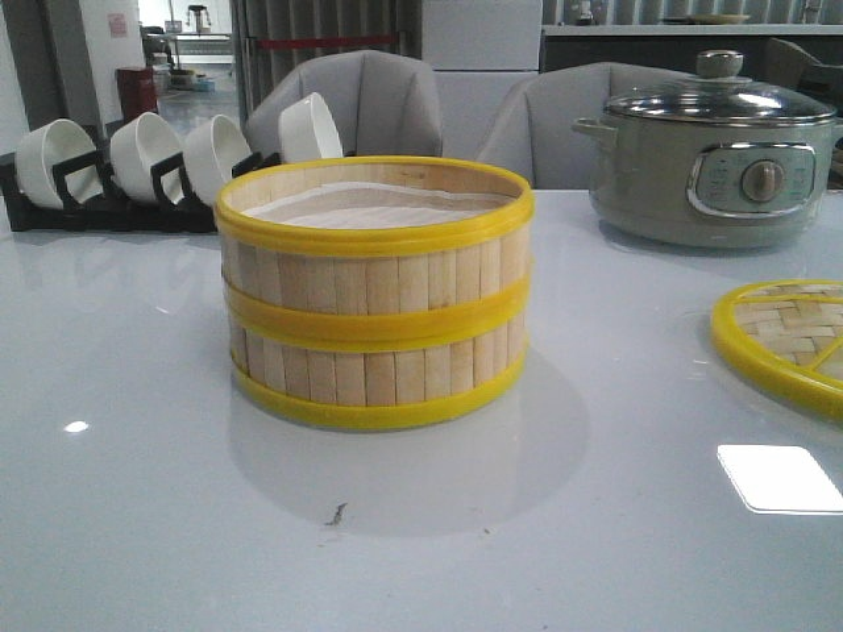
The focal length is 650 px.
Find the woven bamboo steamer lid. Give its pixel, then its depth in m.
(789, 332), 0.459 m
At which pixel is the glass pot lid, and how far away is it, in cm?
(719, 90), 69.8 cm
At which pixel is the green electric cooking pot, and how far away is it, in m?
(696, 183), 0.642 m
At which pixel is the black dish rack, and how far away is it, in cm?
(86, 202), 84.4 cm
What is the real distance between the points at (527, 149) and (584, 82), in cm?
16.6
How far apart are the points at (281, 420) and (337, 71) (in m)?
1.355
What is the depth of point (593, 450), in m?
0.388
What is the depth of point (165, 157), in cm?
85.3
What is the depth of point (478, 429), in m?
0.407
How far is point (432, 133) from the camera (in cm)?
141.9
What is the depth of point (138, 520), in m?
0.335
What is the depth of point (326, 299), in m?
0.372
